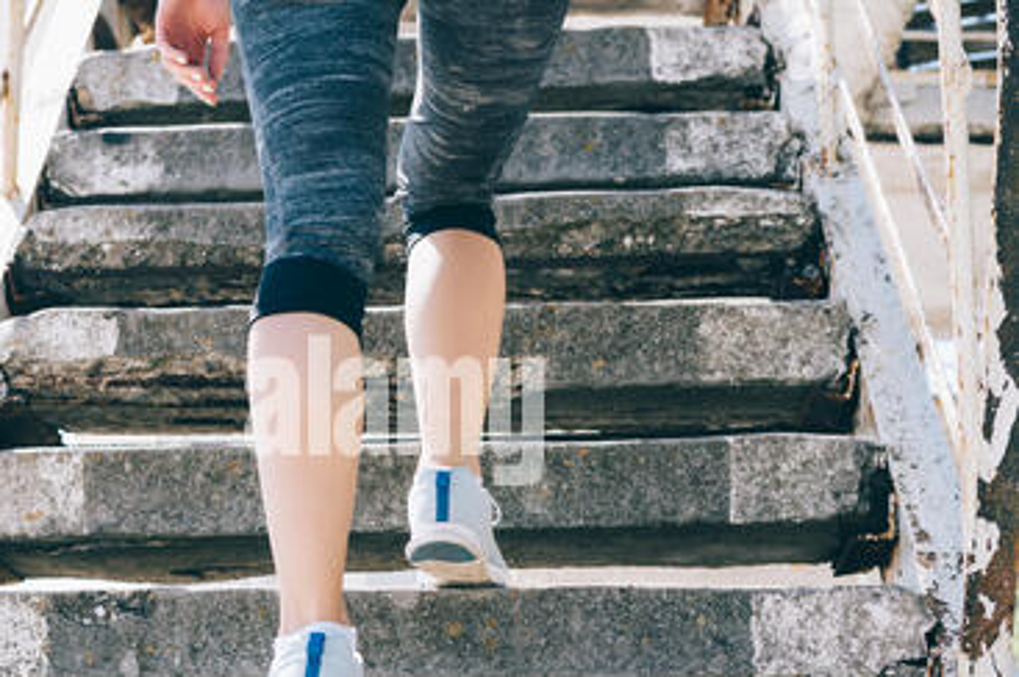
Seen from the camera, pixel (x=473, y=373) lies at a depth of 207 cm.
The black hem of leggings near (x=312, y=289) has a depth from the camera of 182 cm.
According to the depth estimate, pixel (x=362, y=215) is 184 cm from the camera.
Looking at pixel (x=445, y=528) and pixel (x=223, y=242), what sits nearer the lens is pixel (x=445, y=528).
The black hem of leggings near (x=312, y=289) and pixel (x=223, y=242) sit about 99 cm from each other.
